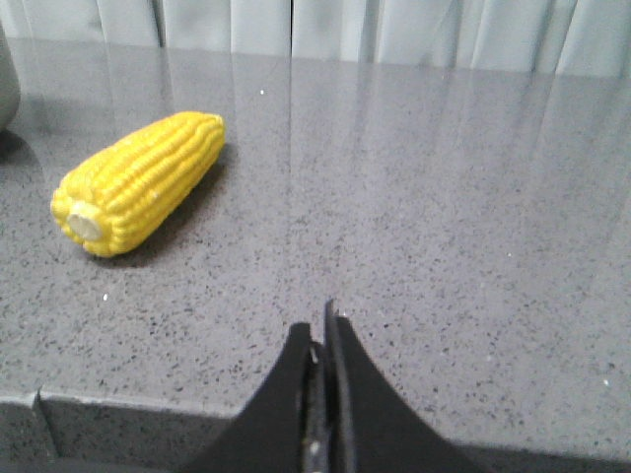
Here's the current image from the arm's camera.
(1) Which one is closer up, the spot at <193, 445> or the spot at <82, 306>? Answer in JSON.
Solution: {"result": "spot at <193, 445>"}
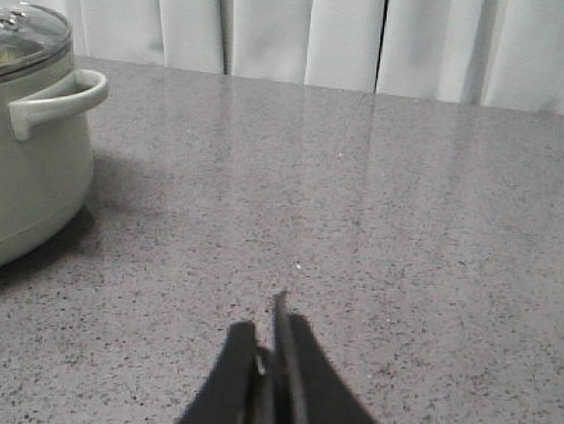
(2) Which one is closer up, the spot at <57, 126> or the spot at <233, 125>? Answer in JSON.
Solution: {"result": "spot at <57, 126>"}
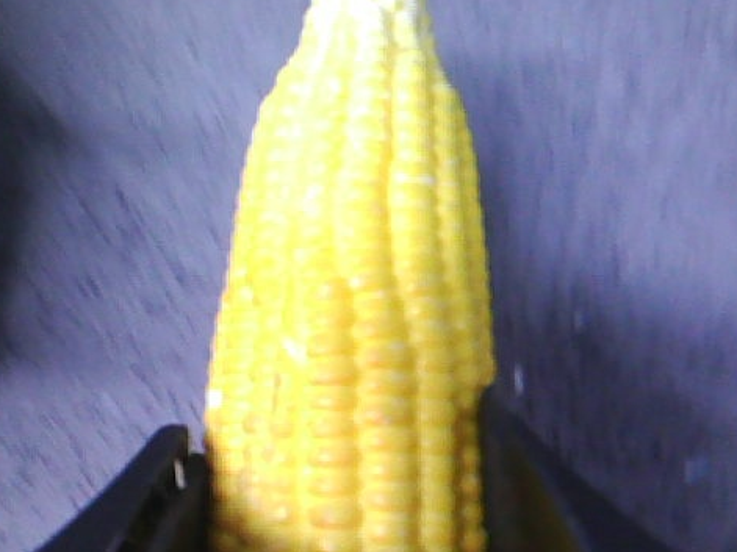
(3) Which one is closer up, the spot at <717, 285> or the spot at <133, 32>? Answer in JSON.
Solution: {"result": "spot at <717, 285>"}
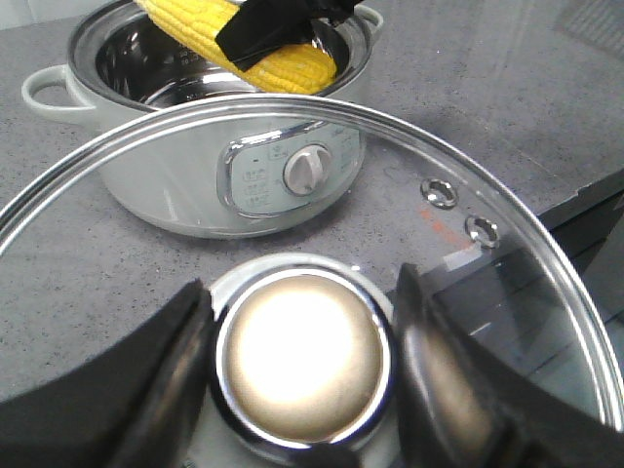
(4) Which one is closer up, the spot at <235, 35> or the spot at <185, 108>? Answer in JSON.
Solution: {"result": "spot at <185, 108>"}
